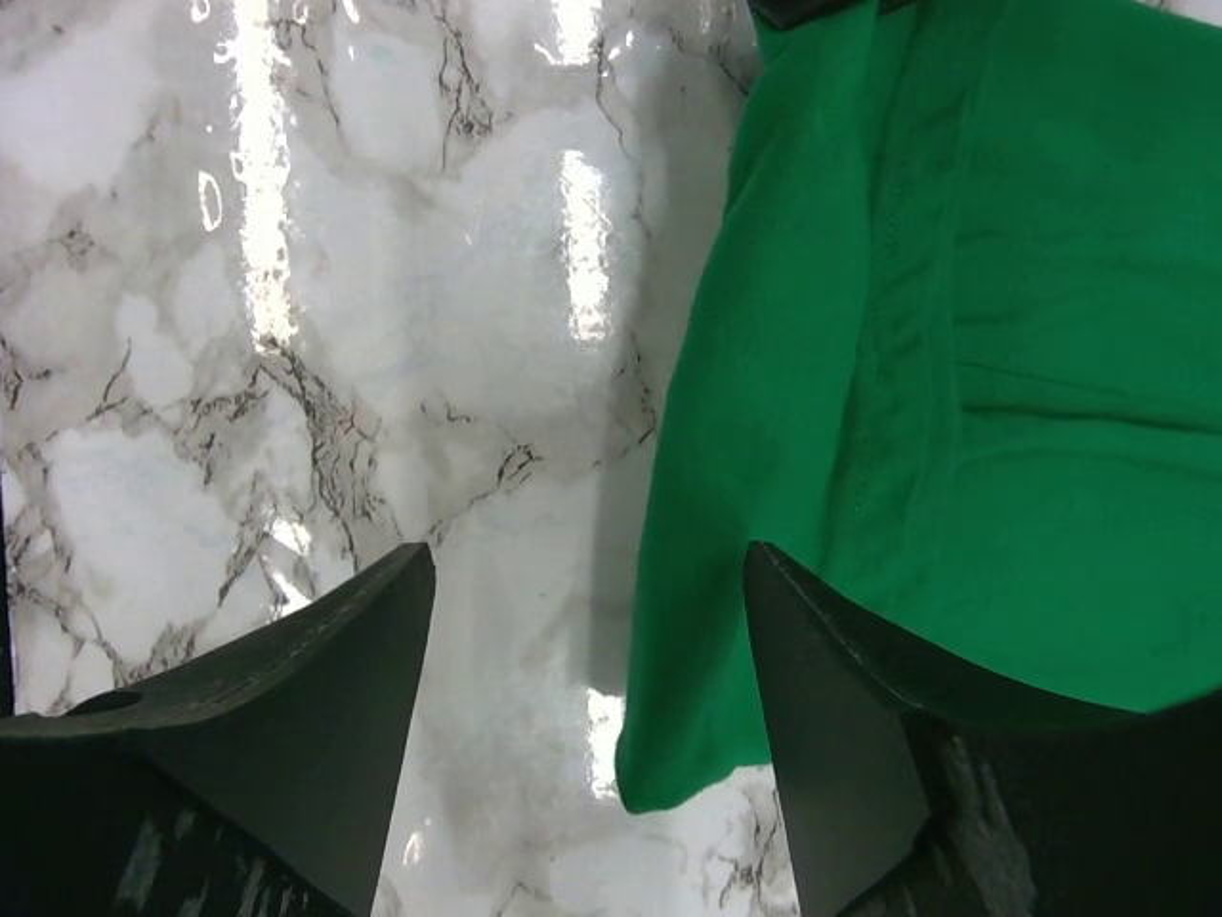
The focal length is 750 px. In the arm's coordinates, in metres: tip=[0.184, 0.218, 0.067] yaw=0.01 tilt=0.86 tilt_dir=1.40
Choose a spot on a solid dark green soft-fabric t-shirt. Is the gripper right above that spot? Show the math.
Solid dark green soft-fabric t-shirt: at (948, 383)
Where the gripper would land: (552, 529)
Offset right in the picture ≈ 0.107 m
Offset up in the picture ≈ 0.039 m
Picture right, in the arm's axes = (cos(yaw), sin(yaw)) = (cos(0.01), sin(0.01)) = (1.000, 0.010)
Picture up, in the arm's axes = (-sin(yaw), cos(yaw)) = (-0.010, 1.000)
Move = offset right * picture right + offset up * picture up = 0.107 * (1.000, 0.010) + 0.039 * (-0.010, 1.000) = (0.107, 0.040) m
Goal = tip + move = (0.184, 0.218) + (0.107, 0.040) = (0.291, 0.258) m
Length of the move = sqrt(0.107^2 + 0.040^2) = 0.114 m
Lined up (within 0.02 m)? 0.114 >= 0.02, so no
